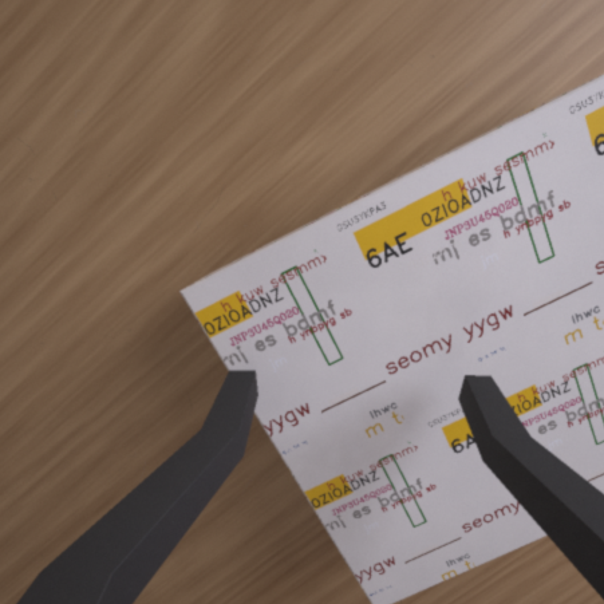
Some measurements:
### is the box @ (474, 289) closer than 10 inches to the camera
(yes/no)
yes

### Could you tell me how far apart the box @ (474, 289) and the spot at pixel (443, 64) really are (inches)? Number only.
3.8

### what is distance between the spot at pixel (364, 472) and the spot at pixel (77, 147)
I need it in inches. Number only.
6.8

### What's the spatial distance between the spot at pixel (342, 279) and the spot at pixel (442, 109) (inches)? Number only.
3.7

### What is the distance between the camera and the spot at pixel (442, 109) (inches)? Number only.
6.5

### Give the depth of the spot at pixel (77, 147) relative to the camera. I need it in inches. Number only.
6.6

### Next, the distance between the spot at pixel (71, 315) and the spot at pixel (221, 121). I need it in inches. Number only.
4.2

